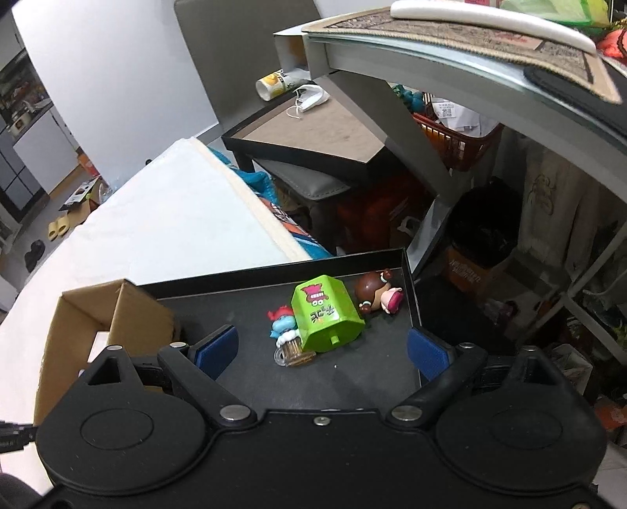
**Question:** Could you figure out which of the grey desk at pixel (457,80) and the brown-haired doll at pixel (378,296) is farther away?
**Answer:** The brown-haired doll

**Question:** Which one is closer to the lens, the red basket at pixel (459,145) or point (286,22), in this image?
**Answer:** The red basket at pixel (459,145)

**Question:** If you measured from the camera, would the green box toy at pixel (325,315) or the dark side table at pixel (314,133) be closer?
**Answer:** The green box toy

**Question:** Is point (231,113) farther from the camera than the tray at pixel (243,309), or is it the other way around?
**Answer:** Point (231,113)

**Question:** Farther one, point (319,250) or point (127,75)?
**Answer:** Point (127,75)

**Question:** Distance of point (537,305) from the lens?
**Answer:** Approx. 64.4cm

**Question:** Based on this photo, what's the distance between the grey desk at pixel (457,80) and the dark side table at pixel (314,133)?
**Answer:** Approx. 43.0cm

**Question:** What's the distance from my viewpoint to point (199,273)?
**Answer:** Approx. 33.6cm

